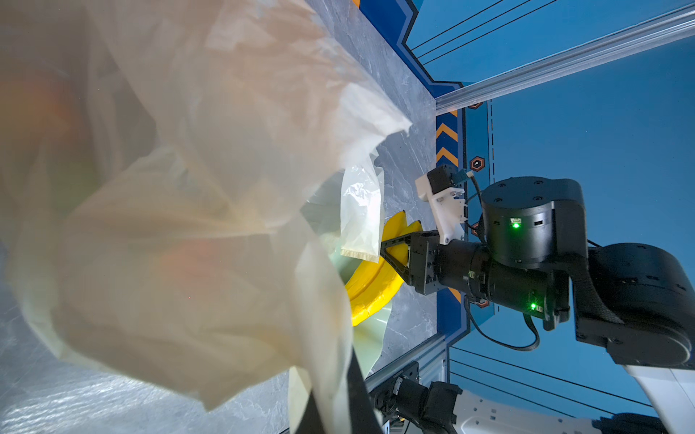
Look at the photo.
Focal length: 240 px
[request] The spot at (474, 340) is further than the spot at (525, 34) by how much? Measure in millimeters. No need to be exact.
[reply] Approximately 140 mm.
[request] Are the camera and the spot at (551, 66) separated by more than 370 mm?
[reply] Yes
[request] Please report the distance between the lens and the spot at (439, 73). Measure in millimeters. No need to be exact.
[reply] Around 738 mm.
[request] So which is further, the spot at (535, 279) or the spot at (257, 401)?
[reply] The spot at (257, 401), I'd say.
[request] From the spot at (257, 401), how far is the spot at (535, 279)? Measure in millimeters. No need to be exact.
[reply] Around 342 mm.
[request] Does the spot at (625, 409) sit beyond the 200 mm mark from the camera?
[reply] Yes
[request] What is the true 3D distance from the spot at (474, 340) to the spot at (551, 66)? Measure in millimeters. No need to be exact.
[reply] roughly 746 mm
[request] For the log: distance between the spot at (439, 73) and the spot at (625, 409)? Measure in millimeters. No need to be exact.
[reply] Straight line: 879 mm.
